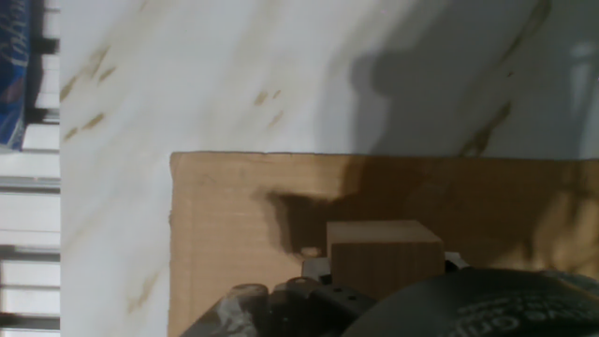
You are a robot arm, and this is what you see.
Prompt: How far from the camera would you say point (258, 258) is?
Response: About 27.4cm.

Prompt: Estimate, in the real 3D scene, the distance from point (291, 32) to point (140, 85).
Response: About 10.3cm.

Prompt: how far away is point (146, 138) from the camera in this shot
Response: About 27.5cm.

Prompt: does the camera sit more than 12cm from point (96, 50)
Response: Yes.

